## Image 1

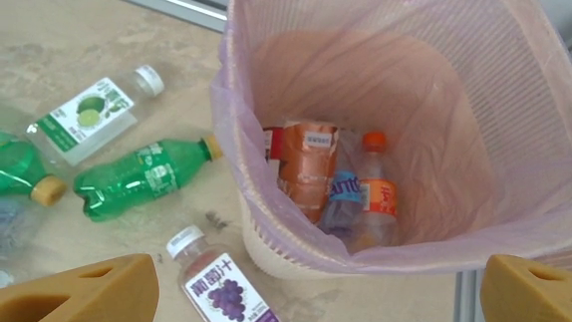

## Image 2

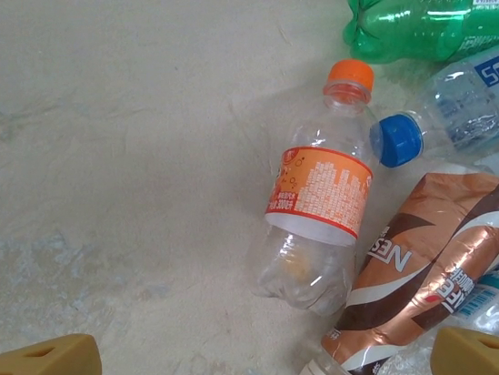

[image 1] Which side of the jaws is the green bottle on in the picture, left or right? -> left
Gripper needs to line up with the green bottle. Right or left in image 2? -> right
